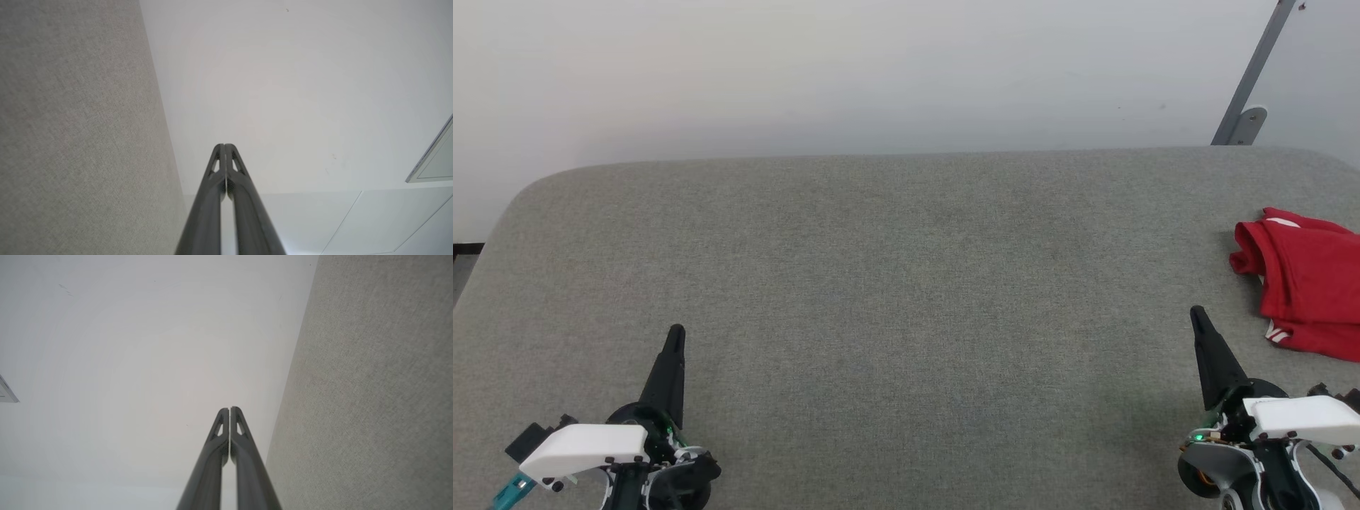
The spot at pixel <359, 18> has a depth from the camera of 16.5 in.
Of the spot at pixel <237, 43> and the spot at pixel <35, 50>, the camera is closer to the spot at pixel <35, 50>.
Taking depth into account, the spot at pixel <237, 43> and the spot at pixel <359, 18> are 12.3 in apart.
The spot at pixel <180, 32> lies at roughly 17.9 in from the camera.
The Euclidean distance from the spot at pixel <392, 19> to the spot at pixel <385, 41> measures 2.1 in.
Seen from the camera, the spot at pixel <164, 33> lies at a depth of 17.9 in.
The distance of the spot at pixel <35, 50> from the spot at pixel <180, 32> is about 14.7 in.
